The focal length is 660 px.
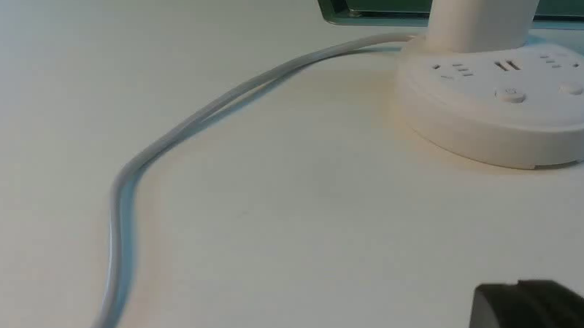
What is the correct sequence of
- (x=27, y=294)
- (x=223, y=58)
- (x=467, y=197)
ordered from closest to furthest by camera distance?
1. (x=27, y=294)
2. (x=467, y=197)
3. (x=223, y=58)

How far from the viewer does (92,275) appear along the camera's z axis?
0.28 metres

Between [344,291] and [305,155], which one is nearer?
[344,291]

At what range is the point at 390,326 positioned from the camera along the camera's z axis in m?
0.28

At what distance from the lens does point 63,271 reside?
28.5cm

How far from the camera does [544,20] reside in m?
0.53

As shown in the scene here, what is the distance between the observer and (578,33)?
525 millimetres

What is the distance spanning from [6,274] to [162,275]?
0.218 feet

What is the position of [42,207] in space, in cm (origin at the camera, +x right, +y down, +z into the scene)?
(-12.1, 2.1, 31.7)

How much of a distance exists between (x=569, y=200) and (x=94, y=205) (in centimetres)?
24.6

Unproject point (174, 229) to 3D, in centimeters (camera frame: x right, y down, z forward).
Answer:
(-5.6, 3.2, 31.2)

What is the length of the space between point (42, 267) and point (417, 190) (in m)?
0.19

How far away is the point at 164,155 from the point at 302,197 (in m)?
0.08

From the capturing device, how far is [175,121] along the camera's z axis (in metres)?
0.39

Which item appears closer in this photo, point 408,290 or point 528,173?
point 408,290

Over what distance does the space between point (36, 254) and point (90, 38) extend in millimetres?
213

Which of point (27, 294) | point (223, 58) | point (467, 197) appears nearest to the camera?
point (27, 294)

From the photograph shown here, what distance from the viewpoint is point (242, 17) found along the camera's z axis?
508 millimetres

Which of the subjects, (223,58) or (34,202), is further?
(223,58)

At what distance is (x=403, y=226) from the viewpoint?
1.077 ft

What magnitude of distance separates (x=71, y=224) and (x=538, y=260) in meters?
0.22

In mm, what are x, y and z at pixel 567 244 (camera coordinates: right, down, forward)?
(134, 39, 326)

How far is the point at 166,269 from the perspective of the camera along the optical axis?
29.1 cm
